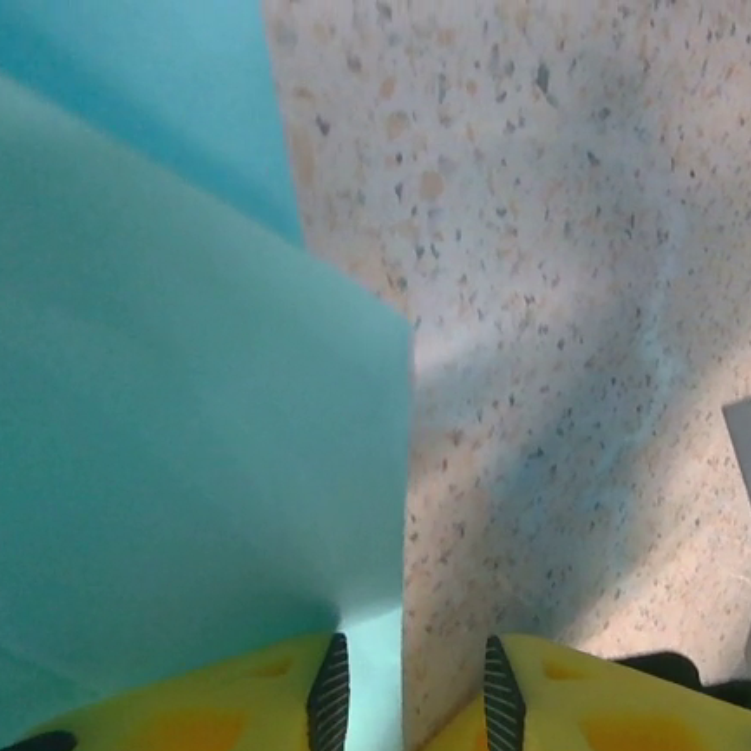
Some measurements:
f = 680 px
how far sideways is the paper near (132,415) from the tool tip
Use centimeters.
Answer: 3.1 to the left
